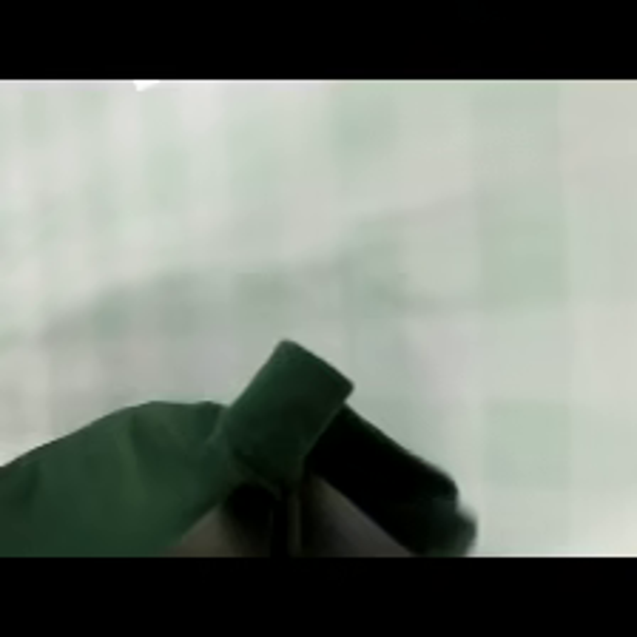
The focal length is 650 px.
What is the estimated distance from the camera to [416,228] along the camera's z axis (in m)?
0.306

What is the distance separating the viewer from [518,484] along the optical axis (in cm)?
29.5

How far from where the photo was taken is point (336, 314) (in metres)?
0.345

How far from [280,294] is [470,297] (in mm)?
113

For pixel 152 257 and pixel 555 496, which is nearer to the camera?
pixel 555 496

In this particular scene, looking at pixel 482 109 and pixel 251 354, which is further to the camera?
pixel 251 354

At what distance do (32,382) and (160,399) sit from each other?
17.6 cm

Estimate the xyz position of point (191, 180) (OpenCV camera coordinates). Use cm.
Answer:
(-5.2, -10.7, 39.9)

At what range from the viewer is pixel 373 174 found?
1.032 ft

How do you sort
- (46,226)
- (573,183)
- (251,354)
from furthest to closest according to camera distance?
(46,226)
(251,354)
(573,183)

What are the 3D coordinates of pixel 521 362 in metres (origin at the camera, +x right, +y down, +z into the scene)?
(0.108, 0.003, 0.286)

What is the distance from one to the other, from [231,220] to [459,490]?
197 millimetres

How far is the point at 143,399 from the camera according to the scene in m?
0.460

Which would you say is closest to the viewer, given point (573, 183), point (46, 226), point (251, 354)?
point (573, 183)

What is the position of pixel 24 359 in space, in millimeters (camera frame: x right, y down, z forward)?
(-221, 4, 572)

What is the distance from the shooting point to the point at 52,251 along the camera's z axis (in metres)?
0.518

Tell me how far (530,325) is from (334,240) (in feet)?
0.356

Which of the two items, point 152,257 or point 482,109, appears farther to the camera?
point 152,257

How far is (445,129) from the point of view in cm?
28.6

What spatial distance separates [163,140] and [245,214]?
0.082m

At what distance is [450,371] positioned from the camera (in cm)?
30.9

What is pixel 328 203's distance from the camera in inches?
13.23

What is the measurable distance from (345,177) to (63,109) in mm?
257
